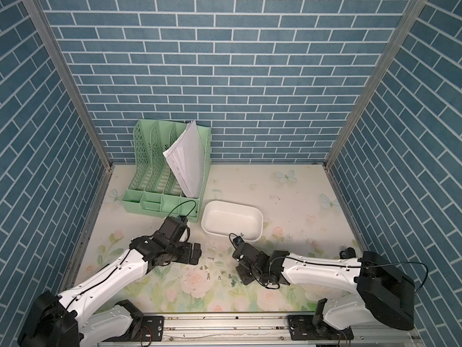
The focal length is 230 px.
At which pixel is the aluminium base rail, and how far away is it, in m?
(260, 341), 0.734 m
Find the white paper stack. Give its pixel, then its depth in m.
(185, 157), 0.923 m
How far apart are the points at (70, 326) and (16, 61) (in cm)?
74.4
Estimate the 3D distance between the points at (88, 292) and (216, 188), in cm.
76.2
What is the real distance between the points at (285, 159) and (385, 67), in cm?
55.9
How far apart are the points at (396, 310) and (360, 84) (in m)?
0.86
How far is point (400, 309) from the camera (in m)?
0.43
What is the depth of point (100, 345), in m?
0.73
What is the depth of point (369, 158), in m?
0.97
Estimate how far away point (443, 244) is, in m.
0.66
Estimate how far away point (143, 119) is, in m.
1.05
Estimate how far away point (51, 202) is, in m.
0.82
